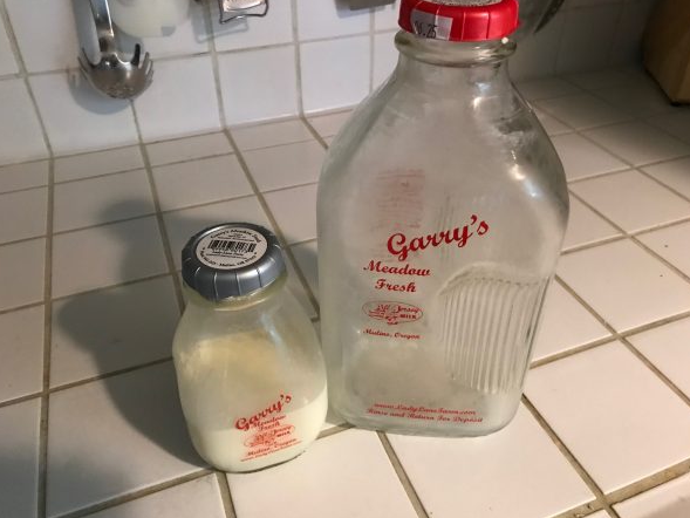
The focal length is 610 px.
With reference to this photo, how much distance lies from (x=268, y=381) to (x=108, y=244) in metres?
0.32

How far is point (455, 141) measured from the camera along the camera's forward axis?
312 mm

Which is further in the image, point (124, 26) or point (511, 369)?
point (124, 26)

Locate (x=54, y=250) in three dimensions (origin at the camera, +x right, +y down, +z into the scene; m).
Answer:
(-0.28, -0.01, 0.59)

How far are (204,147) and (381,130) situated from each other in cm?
50

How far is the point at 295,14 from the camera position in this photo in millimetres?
757

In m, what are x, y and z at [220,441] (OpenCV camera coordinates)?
(-0.07, 0.11, 0.36)

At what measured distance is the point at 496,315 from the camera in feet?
1.19

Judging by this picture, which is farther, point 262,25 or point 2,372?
point 262,25

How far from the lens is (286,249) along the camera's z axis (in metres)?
0.58

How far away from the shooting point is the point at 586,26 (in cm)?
93

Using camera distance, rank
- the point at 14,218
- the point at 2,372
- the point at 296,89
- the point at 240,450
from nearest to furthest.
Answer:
1. the point at 240,450
2. the point at 2,372
3. the point at 14,218
4. the point at 296,89

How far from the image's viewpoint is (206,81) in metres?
0.77

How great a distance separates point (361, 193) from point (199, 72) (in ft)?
1.65

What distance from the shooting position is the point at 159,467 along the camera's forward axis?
40cm

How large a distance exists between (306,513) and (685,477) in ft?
0.79

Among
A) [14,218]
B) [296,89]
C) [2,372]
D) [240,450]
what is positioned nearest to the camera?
[240,450]

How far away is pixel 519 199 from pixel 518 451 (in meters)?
0.18

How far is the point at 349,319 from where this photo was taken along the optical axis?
38cm

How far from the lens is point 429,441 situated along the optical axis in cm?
41

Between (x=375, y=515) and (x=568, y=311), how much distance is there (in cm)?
25

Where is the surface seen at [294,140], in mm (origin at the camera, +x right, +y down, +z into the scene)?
(-64, -152, 780)
